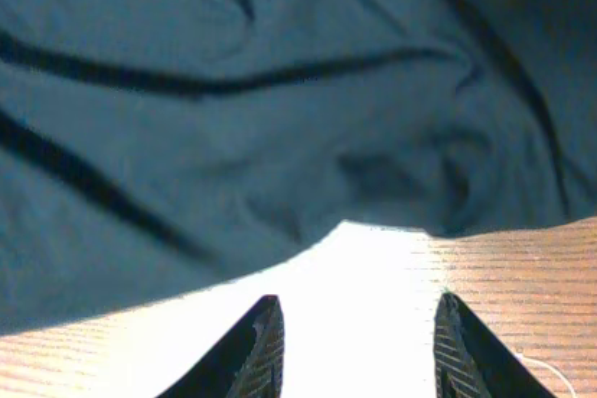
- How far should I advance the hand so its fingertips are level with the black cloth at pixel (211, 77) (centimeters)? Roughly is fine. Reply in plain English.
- The axial distance from the jaws to the black cloth at pixel (211, 77) is 15 cm.
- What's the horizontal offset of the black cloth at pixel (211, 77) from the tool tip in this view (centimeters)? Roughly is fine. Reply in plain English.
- The lateral shift required before the jaws line up with the black cloth at pixel (211, 77) is 7 cm left.
